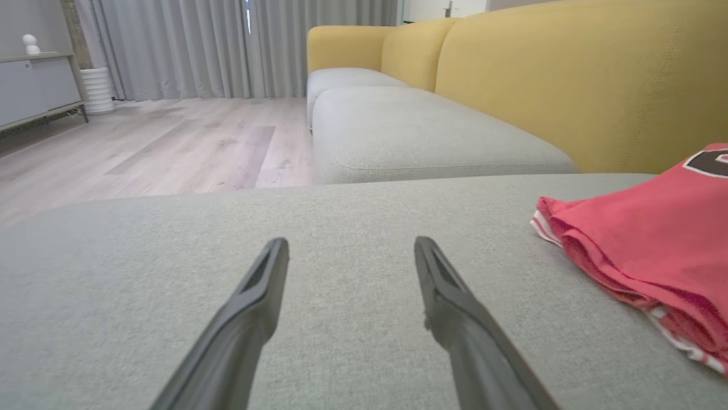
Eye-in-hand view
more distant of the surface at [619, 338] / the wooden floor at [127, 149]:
the wooden floor at [127, 149]
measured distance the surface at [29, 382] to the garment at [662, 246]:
16.7 in
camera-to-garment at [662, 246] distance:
9.1 in
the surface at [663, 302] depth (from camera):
8.2 in
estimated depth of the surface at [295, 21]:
125.8 in
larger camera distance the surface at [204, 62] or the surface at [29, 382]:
the surface at [204, 62]
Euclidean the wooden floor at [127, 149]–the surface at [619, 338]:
86.7 in
